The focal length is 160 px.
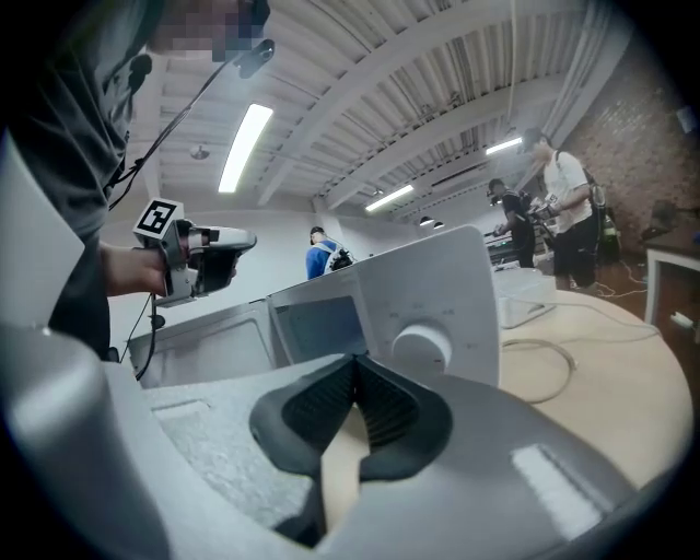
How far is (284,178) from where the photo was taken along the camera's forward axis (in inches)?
101.81

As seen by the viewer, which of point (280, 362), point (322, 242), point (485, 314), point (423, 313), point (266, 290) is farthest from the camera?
point (266, 290)

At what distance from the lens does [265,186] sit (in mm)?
2290

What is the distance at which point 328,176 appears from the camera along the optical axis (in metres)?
2.956

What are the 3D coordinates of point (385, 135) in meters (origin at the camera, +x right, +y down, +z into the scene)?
(0.499, -2.262, 2.140)

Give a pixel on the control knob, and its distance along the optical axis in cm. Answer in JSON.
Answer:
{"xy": [422, 348], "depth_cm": 10.1}

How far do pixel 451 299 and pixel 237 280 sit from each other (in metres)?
2.876

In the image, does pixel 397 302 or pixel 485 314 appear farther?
pixel 397 302

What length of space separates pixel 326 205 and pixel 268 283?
2245 mm

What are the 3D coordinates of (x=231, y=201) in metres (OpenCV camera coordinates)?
(-2.078, -1.267, 2.277)

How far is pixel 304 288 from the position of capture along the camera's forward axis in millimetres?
265

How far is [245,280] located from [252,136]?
2026mm

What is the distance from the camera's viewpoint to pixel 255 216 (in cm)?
257.5

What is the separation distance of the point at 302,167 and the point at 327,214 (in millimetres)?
1309

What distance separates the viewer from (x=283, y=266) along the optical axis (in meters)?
2.871

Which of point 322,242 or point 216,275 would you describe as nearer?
point 216,275

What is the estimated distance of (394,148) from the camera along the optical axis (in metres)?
2.398

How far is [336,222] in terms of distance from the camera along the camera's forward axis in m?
3.815
